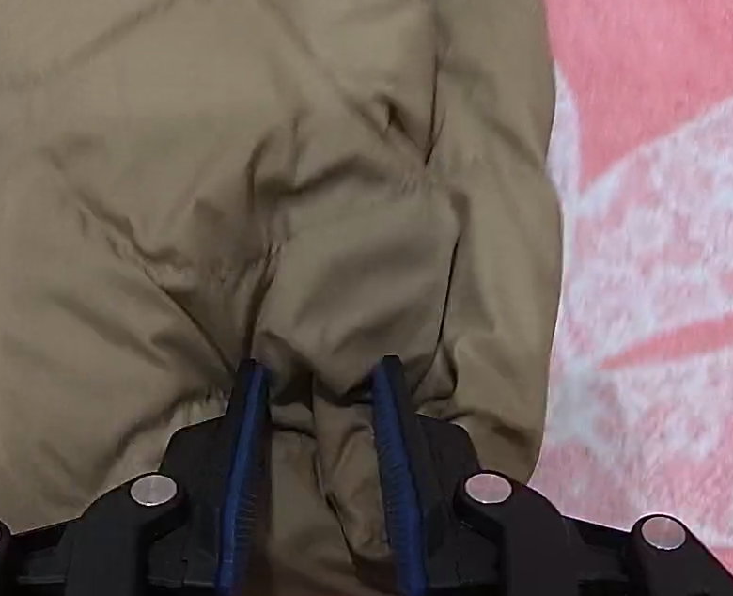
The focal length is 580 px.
**Hey, which is nearer the camera, the spot at x=442, y=506 or the spot at x=123, y=149?**
The spot at x=442, y=506.

**The spot at x=658, y=219 from the spot at x=444, y=260, distance?**
8.4 cm.

**camera to the spot at x=372, y=246 distance pls**
12.2 cm.

**From the camera, how far is the spot at x=479, y=525?**
7.6 cm.

**Guess how far the spot at x=514, y=508 is from the lens.**
7.6 cm.

**Given 10 cm, is the spot at x=658, y=219 nearer the camera than that?**
No.

**What distance is the spot at x=444, y=260 from the camera at?**
12.8 cm.

